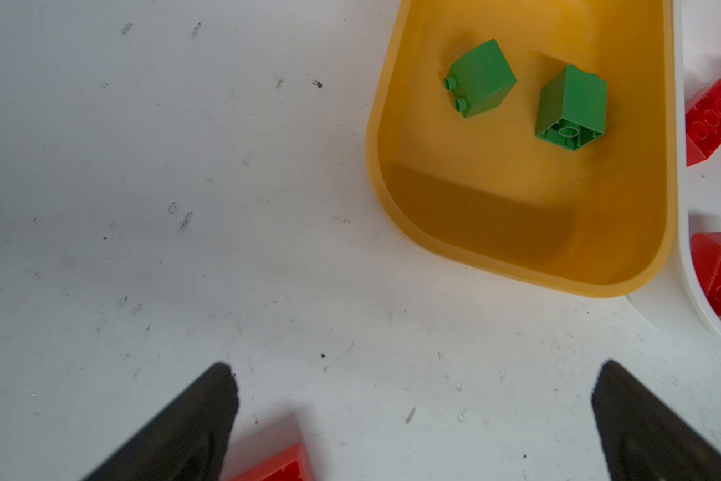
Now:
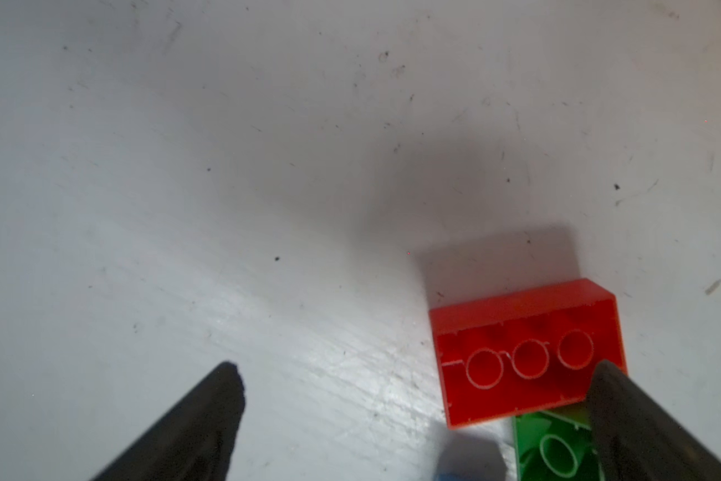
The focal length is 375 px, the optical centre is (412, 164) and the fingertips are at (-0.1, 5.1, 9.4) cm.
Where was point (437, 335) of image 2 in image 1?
out of view
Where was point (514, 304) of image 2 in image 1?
[248, 477]
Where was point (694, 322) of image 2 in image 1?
[400, 450]
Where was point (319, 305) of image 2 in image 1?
out of view
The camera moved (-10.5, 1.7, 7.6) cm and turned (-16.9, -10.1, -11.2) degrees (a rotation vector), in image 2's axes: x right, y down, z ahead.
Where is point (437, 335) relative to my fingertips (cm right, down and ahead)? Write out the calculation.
Match in image 1: out of view, so can't triangulate
Estimated depth ≈ 12.8 cm
Right of the camera ≈ 0.9 cm
Down from the camera ≈ 5.5 cm
From the fingertips = (right, down, depth) − fingertips = (0.9, 5.5, 12.8) − (-0.1, 5.1, 9.4) = (1.0, 0.4, 3.4) cm
Would closing now pinch that exact spot? no
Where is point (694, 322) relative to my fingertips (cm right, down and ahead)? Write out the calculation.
Match in image 1: (400, 450)
Lens distortion: small
Corrected for the turn = (400, 450) rotated by (16.9, 10.1, 11.2) degrees = (426, 303)
Parallax in x = 426 − 694 = -268 px
Pixels from centre = 426 − 412 = 14 px
Depth = (focal length × move right − pixels from centre × move ahead) / parallax = (375 × (-10.5) − 14 × 7.6) / (-268) = (-3937.5 − 106.4) / (-268) = -4043.9 / (-268) = 15.1 cm
Right of the camera ≈ 11.4 cm
Down from the camera ≈ 5.9 cm
From the fingertips = (right, down, depth) − fingertips = (11.4, 5.9, 15.1) − (-0.1, 5.1, 9.4) = (11.5, 0.8, 5.7) cm
Would closing now pinch that exact spot? no
